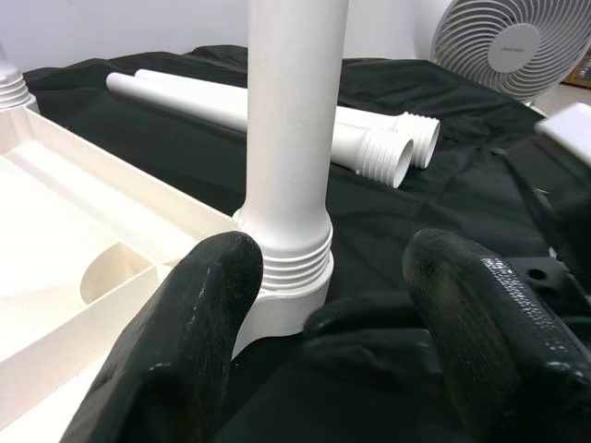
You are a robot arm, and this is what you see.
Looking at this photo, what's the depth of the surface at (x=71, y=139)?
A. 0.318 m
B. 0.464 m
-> A. 0.318 m
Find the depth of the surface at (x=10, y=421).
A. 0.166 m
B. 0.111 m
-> A. 0.166 m
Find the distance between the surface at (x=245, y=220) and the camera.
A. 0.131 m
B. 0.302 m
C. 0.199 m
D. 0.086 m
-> C. 0.199 m
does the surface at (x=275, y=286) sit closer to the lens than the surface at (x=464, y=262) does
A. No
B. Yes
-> A. No
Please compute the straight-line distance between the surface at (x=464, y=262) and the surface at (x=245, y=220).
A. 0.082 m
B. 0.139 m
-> B. 0.139 m
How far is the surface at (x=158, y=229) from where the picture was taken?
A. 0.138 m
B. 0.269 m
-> B. 0.269 m
